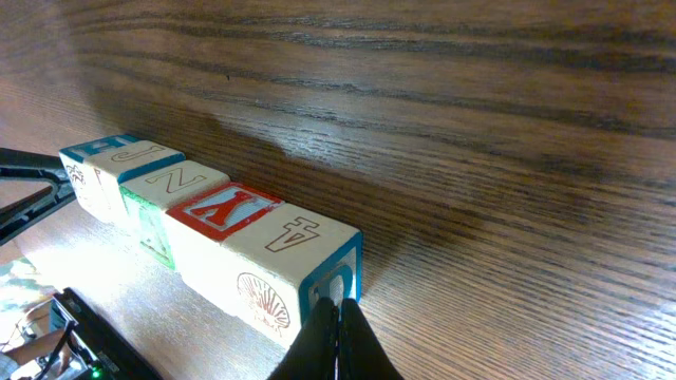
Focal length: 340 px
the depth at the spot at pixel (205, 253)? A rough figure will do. Looks like 10 cm.
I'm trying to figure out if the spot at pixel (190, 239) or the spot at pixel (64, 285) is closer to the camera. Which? Looks like the spot at pixel (190, 239).
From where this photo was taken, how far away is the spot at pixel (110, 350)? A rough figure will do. Roughly 41 cm.
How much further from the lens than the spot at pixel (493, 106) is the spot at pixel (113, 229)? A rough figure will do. That's about 19 cm.
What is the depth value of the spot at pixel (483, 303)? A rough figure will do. Roughly 9 cm from the viewpoint.
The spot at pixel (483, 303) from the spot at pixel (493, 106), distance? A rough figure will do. Roughly 5 cm in a straight line.
